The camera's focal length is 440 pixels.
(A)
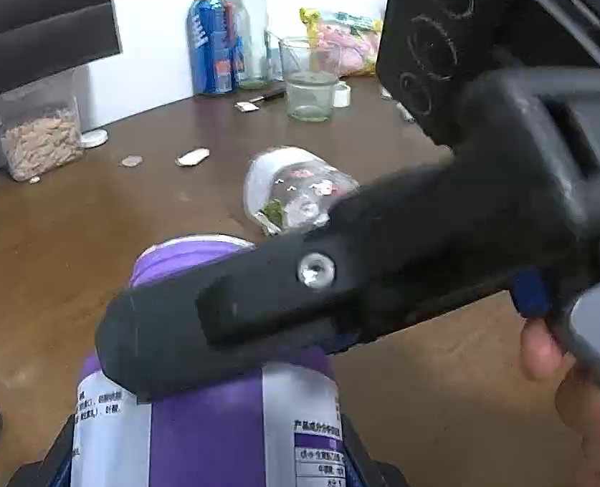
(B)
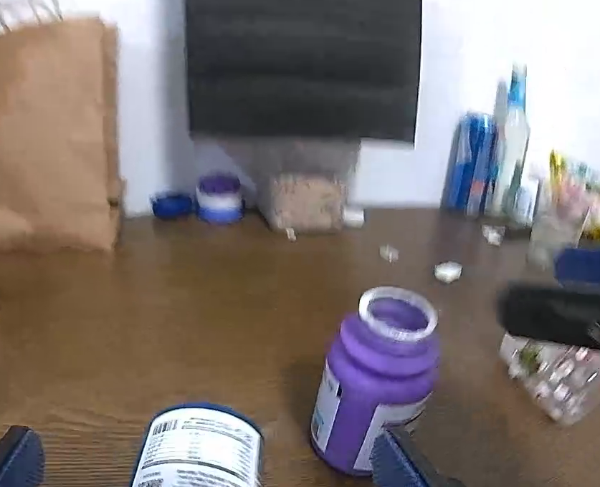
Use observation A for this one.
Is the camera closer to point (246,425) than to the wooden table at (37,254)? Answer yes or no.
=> yes
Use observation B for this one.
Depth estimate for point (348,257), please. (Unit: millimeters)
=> 503
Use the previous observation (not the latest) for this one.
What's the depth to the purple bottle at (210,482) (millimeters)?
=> 63
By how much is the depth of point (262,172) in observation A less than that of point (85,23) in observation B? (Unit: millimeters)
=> 52
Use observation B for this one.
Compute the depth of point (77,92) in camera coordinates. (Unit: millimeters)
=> 409
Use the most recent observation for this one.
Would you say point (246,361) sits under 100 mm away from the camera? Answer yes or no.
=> no
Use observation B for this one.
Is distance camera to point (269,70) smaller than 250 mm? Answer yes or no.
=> no
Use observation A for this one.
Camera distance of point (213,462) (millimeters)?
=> 66
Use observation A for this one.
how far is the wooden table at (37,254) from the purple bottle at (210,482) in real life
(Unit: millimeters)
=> 346
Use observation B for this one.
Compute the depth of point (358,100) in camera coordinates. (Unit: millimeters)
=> 459
